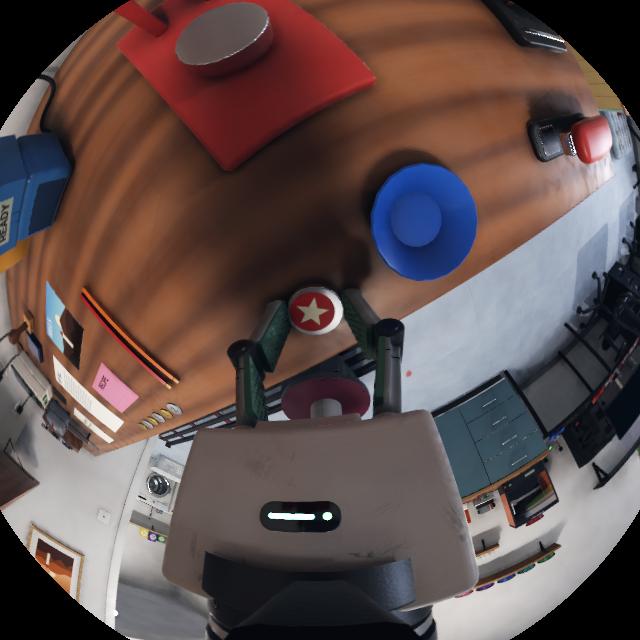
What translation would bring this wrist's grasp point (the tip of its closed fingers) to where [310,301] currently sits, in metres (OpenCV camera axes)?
(-0.004, -0.010, -0.001)

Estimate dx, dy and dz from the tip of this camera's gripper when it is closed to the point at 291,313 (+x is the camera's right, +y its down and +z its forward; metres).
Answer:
(-0.018, -0.002, 0.004)

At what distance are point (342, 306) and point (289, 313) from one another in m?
0.039

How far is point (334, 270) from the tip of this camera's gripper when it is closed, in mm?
35

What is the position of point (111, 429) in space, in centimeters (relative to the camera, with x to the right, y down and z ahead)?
(-52.6, 27.6, 34.1)

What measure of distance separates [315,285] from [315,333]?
0.039 m

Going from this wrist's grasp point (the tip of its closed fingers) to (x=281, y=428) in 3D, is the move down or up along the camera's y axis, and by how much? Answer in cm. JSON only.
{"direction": "down", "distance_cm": 3.5}

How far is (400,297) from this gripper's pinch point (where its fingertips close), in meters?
0.068

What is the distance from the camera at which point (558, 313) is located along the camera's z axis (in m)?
1.145

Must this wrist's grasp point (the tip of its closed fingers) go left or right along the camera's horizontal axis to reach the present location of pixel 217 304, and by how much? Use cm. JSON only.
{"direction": "left", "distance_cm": 7.9}

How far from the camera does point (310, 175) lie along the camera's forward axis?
0.391 ft

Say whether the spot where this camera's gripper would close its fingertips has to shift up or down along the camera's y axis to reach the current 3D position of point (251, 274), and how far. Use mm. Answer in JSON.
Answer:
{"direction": "up", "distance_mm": 30}

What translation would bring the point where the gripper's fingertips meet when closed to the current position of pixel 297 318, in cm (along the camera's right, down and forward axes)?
(-1.3, 0.2, 0.6)

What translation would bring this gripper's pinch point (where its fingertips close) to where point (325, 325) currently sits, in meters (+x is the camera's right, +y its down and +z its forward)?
(0.007, 0.007, 0.010)

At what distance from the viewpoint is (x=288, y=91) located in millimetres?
78

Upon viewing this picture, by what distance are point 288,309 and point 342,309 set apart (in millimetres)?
39

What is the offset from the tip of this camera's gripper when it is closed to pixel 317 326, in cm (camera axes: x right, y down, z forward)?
(0.1, 0.8, 1.1)

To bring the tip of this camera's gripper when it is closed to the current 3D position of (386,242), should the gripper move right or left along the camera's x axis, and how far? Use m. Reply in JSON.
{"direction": "right", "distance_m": 0.044}

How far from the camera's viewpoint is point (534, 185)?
0.346 ft

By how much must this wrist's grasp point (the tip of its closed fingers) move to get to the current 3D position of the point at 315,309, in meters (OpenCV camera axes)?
(0.000, -0.005, 0.003)
